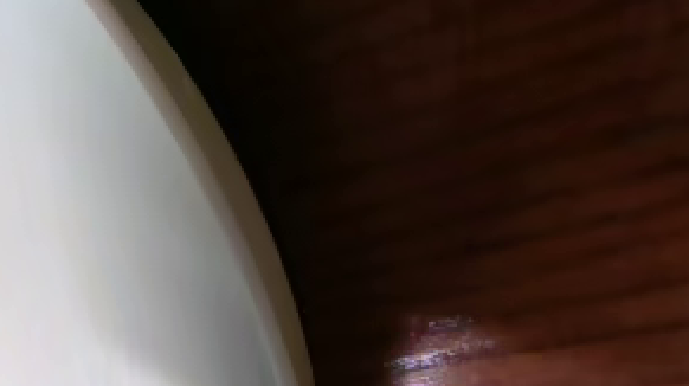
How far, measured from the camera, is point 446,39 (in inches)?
4.17

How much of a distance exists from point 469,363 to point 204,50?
61 millimetres

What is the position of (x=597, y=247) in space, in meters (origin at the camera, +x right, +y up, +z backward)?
(0.035, -0.008, -0.108)

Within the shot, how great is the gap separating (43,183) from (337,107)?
43 millimetres

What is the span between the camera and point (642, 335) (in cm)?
11.0

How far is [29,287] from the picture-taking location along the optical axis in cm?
11.3

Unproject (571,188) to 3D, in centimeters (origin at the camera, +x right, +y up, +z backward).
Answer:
(3.1, 0.1, -10.7)

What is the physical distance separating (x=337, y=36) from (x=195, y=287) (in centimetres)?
4.0

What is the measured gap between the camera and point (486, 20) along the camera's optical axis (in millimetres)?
104

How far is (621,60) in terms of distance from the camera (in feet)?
0.34

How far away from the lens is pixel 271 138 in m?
0.12

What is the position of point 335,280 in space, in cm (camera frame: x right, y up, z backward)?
(-0.2, -1.3, -11.8)

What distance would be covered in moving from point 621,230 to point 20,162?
3.33 inches

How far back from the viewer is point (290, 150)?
0.11 m

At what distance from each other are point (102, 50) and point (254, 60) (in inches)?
0.90

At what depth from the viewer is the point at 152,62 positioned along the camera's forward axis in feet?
0.32

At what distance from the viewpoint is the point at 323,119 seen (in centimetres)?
11.2

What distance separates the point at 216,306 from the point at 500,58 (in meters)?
0.05
